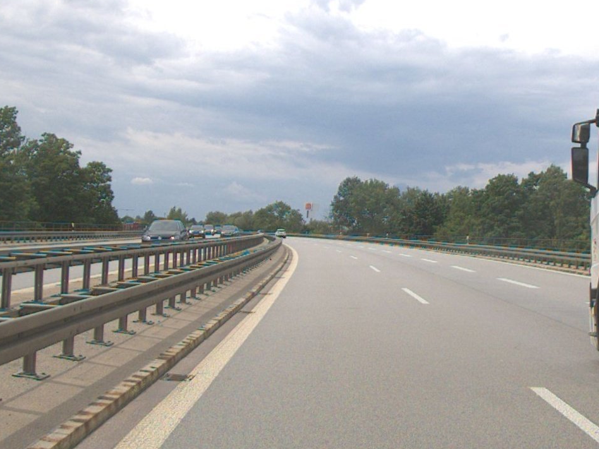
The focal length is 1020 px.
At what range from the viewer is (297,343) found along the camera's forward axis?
13.7 m

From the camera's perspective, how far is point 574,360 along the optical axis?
1213 cm

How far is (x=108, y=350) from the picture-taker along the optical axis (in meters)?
11.4

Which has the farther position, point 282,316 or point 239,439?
point 282,316

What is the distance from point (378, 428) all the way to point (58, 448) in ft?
8.08

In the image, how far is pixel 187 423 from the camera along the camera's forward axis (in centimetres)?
821

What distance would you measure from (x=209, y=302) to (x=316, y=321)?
9.44 feet

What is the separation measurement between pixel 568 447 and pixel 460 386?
290cm

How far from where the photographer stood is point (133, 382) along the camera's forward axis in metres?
9.71

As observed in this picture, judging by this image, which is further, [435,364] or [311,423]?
[435,364]

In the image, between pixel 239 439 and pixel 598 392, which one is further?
pixel 598 392

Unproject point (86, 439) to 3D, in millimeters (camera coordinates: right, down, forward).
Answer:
(-1510, 1463, 7376)

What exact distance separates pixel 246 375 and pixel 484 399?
274 cm

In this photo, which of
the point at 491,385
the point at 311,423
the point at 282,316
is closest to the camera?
the point at 311,423

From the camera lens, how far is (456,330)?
51.3 ft

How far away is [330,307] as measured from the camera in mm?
20076

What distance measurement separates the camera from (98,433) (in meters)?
7.68

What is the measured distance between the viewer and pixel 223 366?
11570 mm

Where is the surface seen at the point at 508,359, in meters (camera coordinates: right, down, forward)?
(2.52, 1.55, 12.15)

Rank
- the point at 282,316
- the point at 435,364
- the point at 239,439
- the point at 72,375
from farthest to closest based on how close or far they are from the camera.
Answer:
1. the point at 282,316
2. the point at 435,364
3. the point at 72,375
4. the point at 239,439

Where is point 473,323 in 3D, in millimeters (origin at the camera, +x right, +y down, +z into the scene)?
(2914, 1578, 16958)

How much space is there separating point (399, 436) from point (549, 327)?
361 inches

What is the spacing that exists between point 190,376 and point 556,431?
4495mm
